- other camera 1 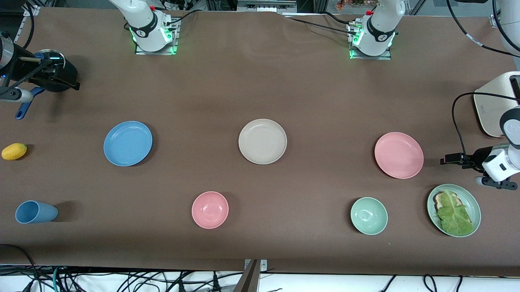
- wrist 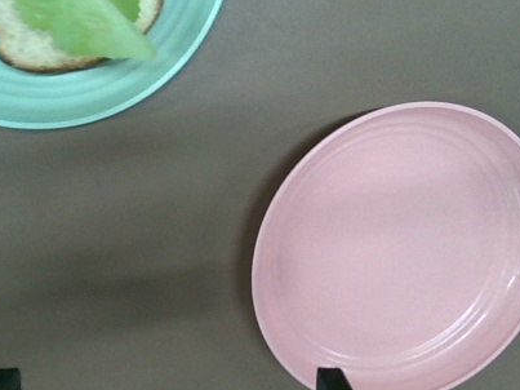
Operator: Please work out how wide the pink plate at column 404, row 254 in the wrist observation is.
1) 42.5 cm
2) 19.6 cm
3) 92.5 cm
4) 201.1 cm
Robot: 2)
